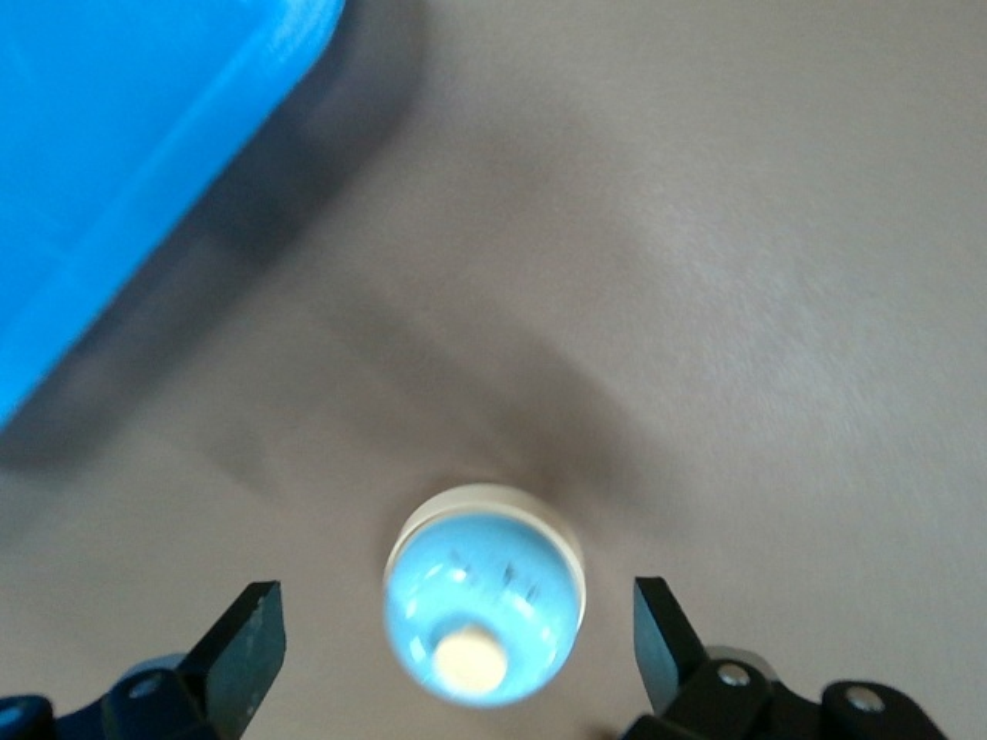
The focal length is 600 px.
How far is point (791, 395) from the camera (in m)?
0.176
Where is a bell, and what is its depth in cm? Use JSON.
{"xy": [486, 611], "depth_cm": 16.0}
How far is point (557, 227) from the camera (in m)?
0.170
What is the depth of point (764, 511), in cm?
18.5
